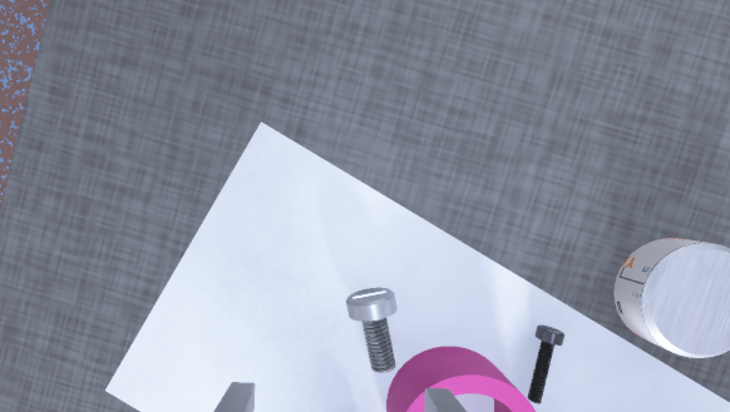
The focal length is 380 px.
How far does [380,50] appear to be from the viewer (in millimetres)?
307

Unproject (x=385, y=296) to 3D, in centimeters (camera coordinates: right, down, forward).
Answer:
(1.2, 6.7, 28.7)

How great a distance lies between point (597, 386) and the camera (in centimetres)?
34.4

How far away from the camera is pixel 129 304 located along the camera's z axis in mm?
292

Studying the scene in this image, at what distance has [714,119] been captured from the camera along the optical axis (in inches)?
13.47

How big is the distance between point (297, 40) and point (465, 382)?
0.285 meters

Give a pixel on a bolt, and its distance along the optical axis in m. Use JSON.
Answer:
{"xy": [375, 328], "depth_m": 0.291}

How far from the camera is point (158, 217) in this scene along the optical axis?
11.48 inches

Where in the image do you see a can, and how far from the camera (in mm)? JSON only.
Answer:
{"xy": [689, 296], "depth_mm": 309}

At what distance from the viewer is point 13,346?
281mm

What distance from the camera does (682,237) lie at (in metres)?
0.345

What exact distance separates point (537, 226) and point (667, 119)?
129 mm

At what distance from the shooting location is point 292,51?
0.979ft

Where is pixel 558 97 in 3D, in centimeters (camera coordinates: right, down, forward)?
(14.7, -8.6, 32.6)
